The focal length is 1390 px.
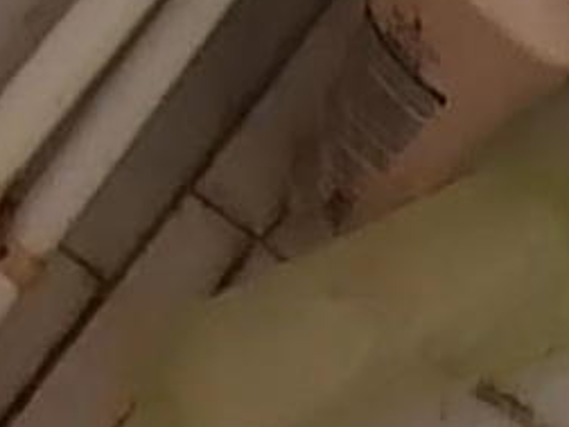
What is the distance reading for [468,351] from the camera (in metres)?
0.596

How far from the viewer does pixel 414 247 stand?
572 millimetres

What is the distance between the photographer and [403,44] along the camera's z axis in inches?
21.39

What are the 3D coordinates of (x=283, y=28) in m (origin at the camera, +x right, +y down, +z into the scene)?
(0.000, -0.090, 0.687)

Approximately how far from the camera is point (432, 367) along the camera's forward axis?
0.597m

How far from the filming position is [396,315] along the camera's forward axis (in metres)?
0.578

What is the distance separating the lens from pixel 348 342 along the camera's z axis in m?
0.576

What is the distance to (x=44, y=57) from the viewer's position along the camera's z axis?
471mm

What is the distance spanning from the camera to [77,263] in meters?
0.672

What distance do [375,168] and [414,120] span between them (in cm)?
4.4

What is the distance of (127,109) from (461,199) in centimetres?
14.0

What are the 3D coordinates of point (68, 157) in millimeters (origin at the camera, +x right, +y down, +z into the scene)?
(-77, -20, 521)

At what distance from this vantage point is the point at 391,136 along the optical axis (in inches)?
22.96

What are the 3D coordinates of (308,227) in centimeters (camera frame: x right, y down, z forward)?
(1.2, 0.7, 68.6)

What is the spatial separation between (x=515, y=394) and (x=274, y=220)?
153 millimetres
